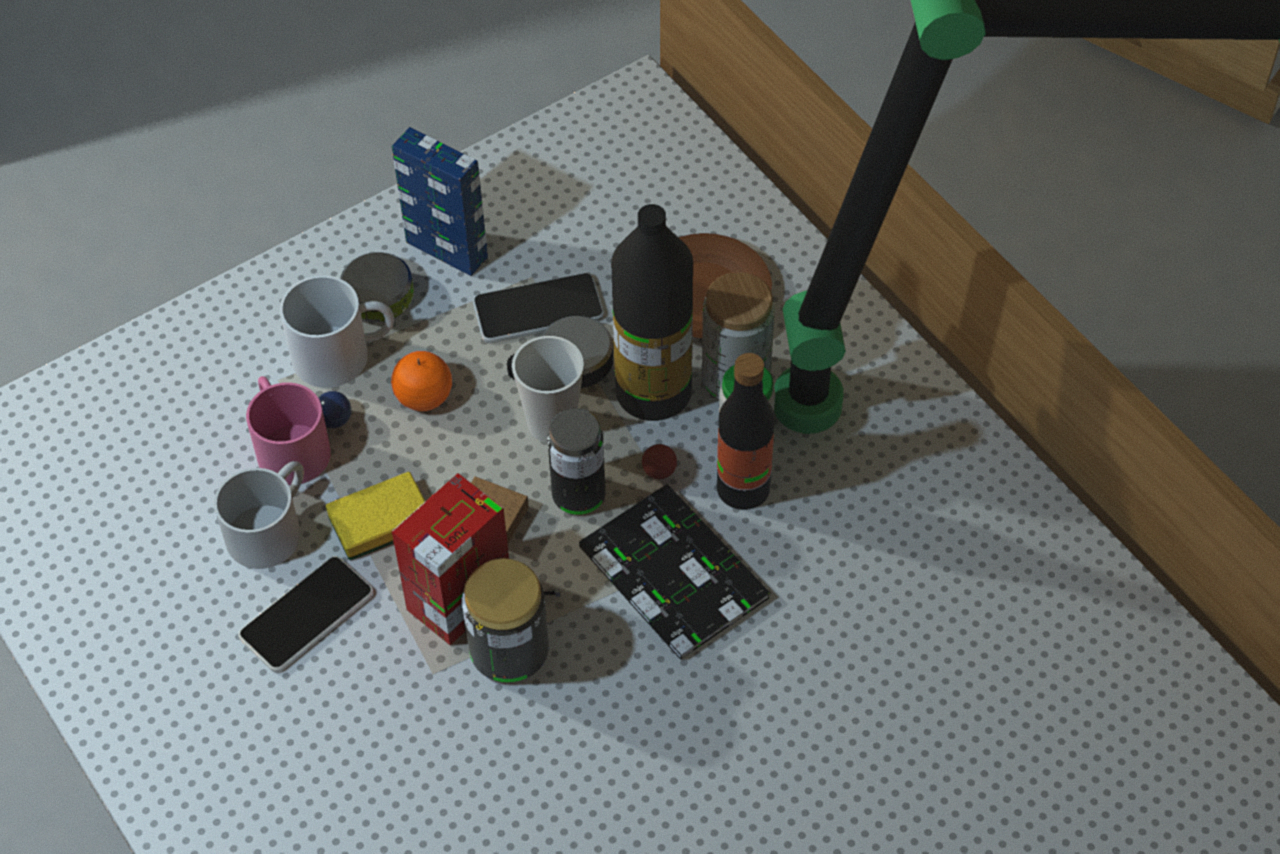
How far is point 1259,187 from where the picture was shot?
369.5cm

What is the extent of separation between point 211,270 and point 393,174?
34.4 cm

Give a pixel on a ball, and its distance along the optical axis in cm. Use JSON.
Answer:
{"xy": [335, 409], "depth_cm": 254.3}

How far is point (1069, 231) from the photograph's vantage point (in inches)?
143.56

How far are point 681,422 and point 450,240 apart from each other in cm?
35.8

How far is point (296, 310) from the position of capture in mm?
2601

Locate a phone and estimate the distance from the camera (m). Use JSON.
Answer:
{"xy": [536, 306], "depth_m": 2.662}

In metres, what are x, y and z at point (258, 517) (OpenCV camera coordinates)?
(-0.423, 0.100, 2.503)

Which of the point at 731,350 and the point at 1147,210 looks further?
the point at 1147,210

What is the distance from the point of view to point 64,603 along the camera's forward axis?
2448 mm

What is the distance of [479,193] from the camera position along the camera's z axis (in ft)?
8.58

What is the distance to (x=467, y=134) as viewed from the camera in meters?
3.78

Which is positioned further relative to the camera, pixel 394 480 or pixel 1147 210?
pixel 1147 210

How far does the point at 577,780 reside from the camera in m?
2.32

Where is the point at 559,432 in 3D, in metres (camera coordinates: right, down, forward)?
(-0.086, 0.006, 2.410)

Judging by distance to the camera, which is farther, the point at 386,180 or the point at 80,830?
the point at 386,180

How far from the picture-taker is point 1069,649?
7.879 ft

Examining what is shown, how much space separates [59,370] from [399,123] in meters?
1.28

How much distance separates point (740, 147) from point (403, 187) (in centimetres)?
47.3
